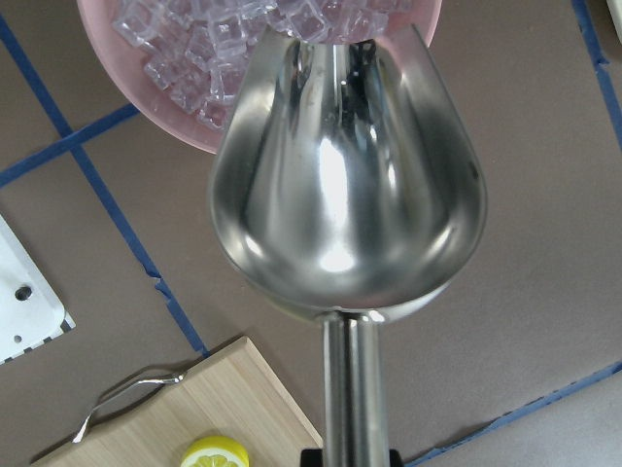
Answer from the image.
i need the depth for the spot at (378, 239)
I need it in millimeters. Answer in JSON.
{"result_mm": 123}

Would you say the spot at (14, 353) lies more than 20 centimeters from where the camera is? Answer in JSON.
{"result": true}

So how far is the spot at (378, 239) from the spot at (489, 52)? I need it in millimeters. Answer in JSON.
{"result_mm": 291}

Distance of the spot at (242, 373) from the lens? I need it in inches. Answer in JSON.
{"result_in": 15.0}

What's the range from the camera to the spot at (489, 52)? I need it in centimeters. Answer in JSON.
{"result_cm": 34.8}

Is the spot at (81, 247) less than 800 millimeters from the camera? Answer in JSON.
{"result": true}

